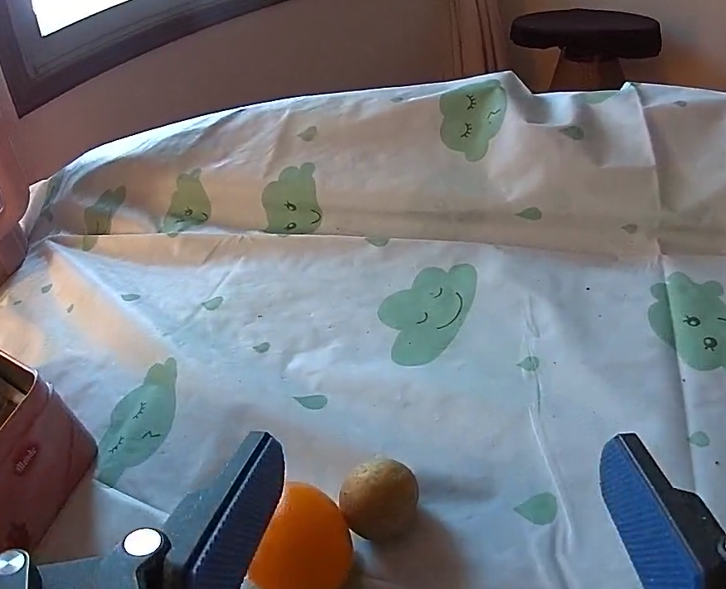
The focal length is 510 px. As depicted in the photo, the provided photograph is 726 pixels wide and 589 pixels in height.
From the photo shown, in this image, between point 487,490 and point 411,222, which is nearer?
point 487,490

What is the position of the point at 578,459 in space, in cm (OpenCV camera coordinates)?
(7.1, 5.6, 15.4)

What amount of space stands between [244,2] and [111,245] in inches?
49.33

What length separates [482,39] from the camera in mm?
2001

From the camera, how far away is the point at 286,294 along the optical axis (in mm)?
274

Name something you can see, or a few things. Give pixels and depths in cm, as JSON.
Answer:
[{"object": "tan round fruit", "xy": [380, 495], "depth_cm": 14.6}]

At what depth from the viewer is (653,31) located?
145.0 cm

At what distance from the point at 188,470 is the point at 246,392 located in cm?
4.4

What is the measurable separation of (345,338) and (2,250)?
1.286 feet

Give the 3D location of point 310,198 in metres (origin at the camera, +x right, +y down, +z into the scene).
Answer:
(-0.034, -0.060, 0.316)

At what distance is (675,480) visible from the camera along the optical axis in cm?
13.4

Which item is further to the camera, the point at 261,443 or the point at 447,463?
the point at 447,463

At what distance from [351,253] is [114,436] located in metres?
0.160

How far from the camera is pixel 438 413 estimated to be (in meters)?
0.188

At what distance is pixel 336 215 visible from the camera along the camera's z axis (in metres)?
0.310

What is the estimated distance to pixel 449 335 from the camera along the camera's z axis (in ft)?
0.720

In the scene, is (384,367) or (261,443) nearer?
(261,443)

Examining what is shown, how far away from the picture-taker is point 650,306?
0.202m
